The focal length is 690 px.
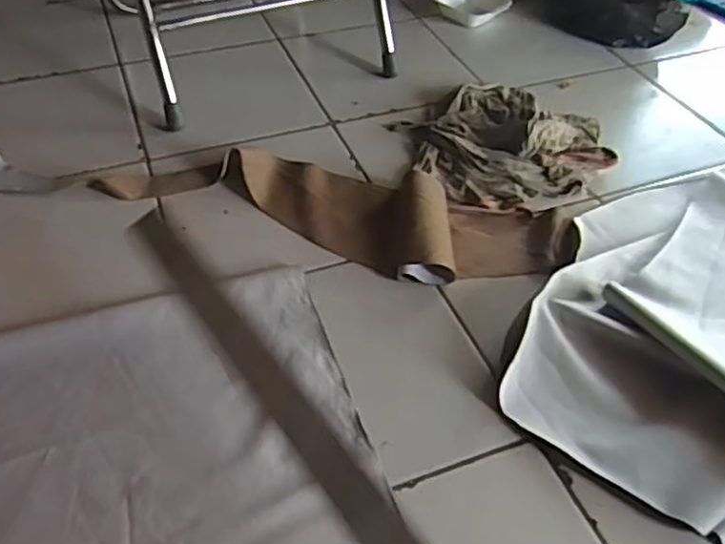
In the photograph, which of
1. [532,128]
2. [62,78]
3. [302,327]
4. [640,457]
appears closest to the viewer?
[640,457]

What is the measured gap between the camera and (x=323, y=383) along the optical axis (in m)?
0.764

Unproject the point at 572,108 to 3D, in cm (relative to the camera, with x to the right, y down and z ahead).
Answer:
(36.2, -28.3, 117.7)

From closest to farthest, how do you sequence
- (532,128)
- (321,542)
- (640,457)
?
(321,542)
(640,457)
(532,128)

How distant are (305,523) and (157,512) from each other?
14.0 centimetres

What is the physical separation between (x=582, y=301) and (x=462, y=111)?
0.401 metres

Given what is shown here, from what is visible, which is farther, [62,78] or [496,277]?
[62,78]

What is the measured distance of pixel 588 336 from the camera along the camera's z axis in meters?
0.813

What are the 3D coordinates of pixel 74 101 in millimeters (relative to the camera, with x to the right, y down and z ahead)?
(-473, -280, 1094)

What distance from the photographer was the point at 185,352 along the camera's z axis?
0.768m

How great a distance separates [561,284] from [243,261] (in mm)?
395

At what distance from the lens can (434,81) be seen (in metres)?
1.180

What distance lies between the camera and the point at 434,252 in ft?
2.856

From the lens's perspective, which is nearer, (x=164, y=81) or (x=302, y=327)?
(x=302, y=327)

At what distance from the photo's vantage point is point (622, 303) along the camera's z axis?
839 millimetres

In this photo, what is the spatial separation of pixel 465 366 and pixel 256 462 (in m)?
0.250

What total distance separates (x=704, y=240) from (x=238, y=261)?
2.036 ft

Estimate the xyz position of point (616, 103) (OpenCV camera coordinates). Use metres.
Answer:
(0.444, -0.296, 1.196)

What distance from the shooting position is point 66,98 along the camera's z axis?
3.598 ft

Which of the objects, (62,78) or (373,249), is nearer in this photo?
(373,249)

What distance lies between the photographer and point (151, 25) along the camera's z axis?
0.994m

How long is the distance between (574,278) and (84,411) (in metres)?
0.589

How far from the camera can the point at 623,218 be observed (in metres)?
0.962
